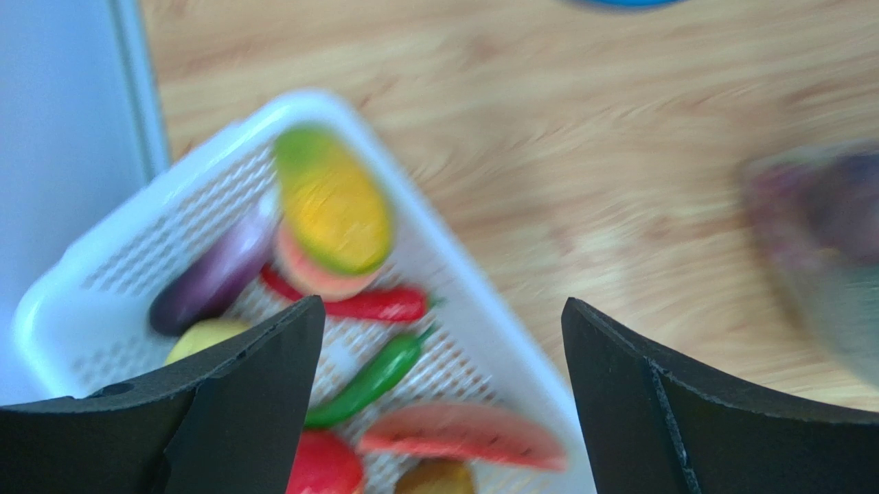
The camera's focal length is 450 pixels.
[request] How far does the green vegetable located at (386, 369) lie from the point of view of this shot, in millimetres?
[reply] Roughly 362 millimetres.
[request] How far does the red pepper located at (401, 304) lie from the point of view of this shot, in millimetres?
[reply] Roughly 360 millimetres.
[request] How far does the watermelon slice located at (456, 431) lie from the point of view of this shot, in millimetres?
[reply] Roughly 330 millimetres.
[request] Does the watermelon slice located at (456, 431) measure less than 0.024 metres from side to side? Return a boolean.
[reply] False
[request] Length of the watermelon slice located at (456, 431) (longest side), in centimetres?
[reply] Maybe 13.6 centimetres.
